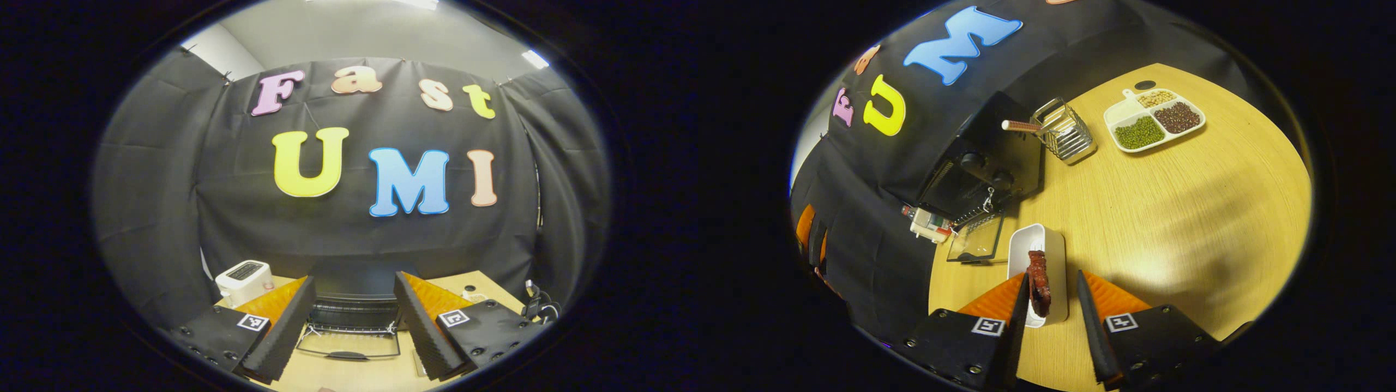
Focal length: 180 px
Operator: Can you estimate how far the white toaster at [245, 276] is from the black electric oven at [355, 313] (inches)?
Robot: 15.5
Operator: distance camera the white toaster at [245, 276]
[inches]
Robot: 18.1
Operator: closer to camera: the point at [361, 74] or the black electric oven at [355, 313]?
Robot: black electric oven at [355, 313]
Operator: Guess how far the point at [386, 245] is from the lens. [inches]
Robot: 28.0
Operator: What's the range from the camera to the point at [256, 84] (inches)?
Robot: 27.9
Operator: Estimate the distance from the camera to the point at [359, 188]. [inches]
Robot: 28.2
